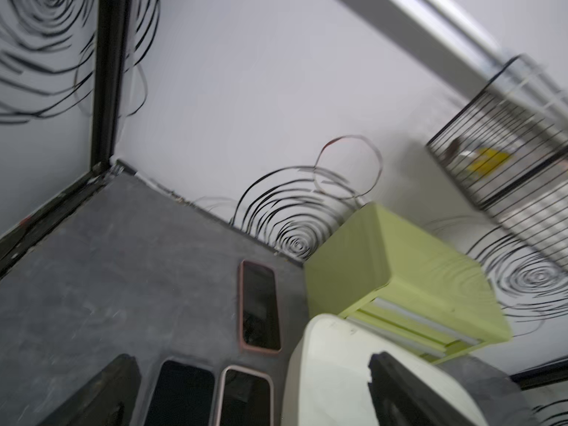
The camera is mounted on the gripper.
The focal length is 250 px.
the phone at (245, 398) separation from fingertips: 271 millimetres
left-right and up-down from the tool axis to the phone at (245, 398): left: 8 millimetres and down: 240 millimetres
